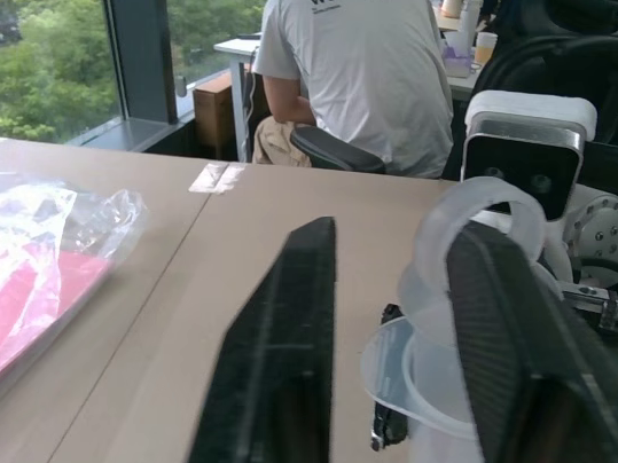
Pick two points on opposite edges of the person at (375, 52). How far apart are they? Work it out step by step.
Actual size ≈ 44.6 cm
Endpoints: (266, 6), (446, 82)
Apparent size = √((446 - 266)² + (82 - 6)²) = 195 px
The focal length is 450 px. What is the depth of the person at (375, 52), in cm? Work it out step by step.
Depth = focal length × actual size / apparent size = 450 × 44.6 / 195 = 102.9 cm
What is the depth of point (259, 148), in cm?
119.2
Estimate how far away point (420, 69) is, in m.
1.01
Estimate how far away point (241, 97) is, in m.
1.33
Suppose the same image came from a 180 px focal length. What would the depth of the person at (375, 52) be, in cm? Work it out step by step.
Depth = focal length × actual size / apparent size = 180 × 44.6 / 195 = 41.2 cm
